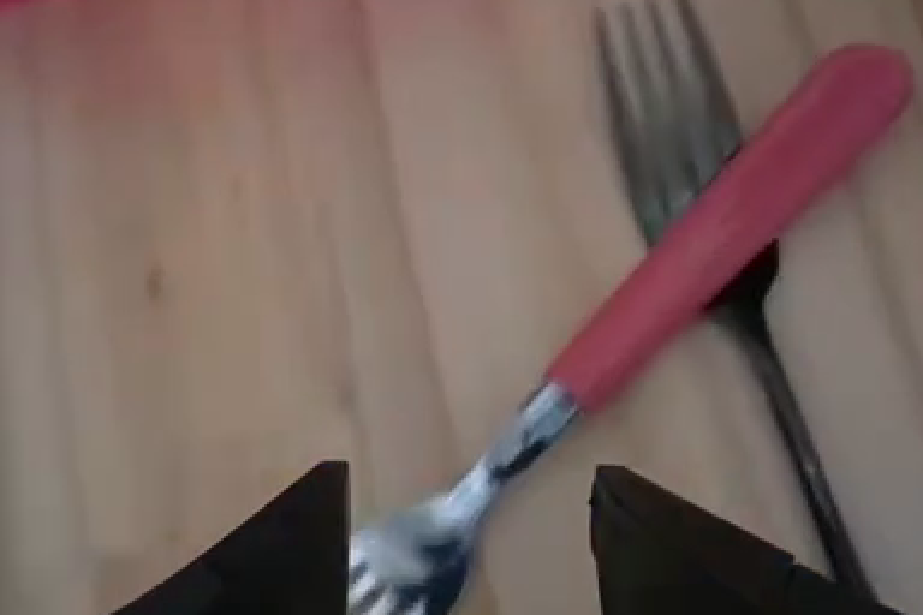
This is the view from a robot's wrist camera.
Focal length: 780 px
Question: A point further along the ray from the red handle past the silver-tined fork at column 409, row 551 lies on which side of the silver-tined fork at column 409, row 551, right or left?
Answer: left

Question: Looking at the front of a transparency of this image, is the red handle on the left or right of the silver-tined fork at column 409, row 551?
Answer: right

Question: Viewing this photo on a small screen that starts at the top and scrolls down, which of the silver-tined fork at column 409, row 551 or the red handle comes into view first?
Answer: the red handle

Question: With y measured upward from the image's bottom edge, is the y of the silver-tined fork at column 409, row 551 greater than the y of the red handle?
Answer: no

